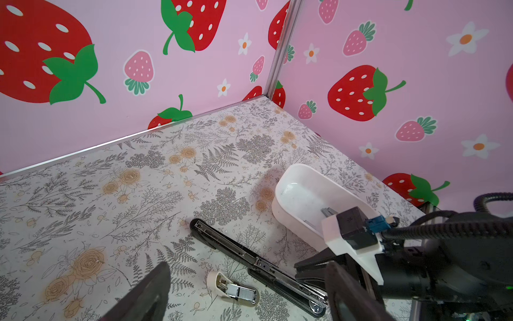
Q1. How far must the end effector move forward until its tips are level with the white tray located at (294, 169)? Reply in plain English.
A1. Something like 352 mm.

Q2. The white tray located at (294, 169) sits on which side of the fingers, left or right? Reply in plain English.
A2. I'd say right.

